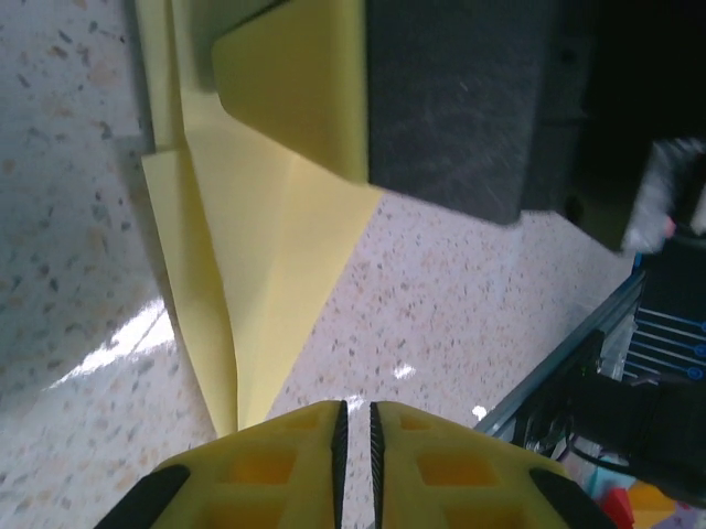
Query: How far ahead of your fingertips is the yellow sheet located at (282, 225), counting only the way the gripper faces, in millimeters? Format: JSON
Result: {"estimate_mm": 56}
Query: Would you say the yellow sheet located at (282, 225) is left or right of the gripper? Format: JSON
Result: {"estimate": "left"}
